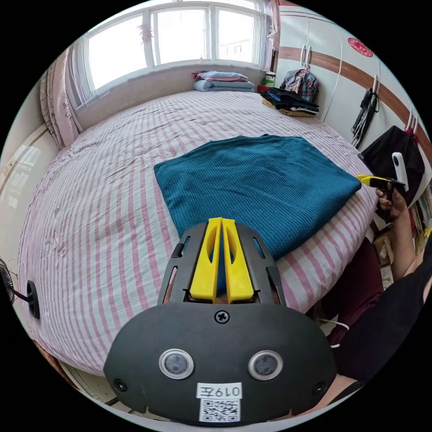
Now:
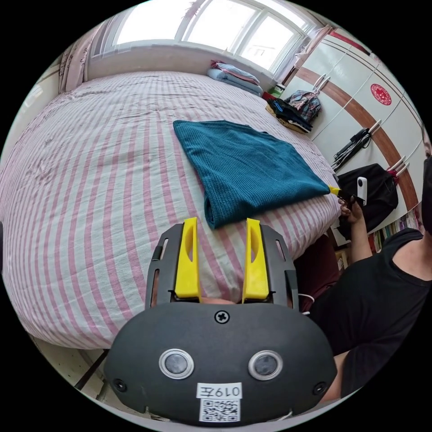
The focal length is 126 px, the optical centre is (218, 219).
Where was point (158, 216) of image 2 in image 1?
[148, 293]
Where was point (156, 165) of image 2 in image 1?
[141, 231]
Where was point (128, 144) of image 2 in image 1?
[115, 210]
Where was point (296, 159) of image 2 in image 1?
[311, 154]
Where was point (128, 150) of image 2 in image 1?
[116, 218]
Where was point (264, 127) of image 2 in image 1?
[265, 127]
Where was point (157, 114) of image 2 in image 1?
[141, 160]
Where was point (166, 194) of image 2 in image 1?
[153, 266]
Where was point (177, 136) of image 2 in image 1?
[159, 185]
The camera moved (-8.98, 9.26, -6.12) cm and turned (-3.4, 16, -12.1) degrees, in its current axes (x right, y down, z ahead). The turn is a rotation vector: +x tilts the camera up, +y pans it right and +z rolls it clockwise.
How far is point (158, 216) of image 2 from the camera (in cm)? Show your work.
In image 1: (148, 293)
Lens distortion: too large to triangulate
Depth: about 20.5 cm
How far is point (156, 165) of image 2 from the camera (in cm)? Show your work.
In image 1: (141, 231)
Lens distortion: too large to triangulate
Depth: about 25.2 cm
